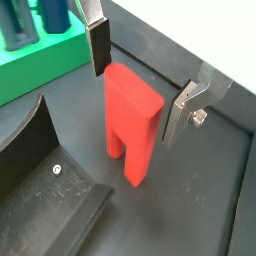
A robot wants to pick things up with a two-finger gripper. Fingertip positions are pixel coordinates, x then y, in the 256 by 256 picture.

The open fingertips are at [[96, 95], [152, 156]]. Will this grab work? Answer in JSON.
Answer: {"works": true}

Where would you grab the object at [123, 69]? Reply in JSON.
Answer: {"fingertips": [[99, 97], [161, 140]]}

